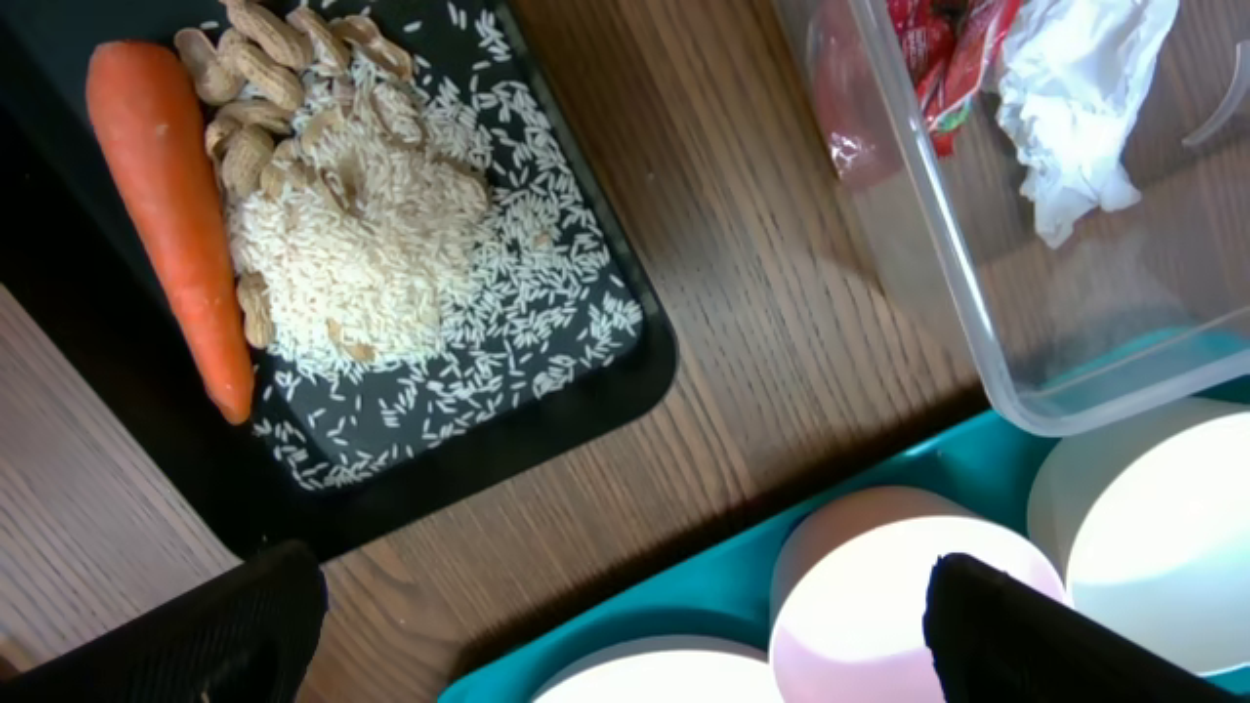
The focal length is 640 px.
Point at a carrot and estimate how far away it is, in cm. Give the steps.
Pixel: (176, 215)
Edge pixels: (117, 42), (251, 390)
Apparent size = sqrt((251 - 117)^2 + (390 - 42)^2) = 373 px
Real size ≈ 12.3 cm
Depth = focal length * real size / apparent size = 640 * 12.3 / 373 = 21.1 cm
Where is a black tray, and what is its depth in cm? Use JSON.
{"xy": [583, 385], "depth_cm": 26.0}
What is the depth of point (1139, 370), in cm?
18.0
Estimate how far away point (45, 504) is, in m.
0.28
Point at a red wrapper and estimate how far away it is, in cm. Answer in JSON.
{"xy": [938, 57], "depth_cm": 20.8}
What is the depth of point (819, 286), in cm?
25.6
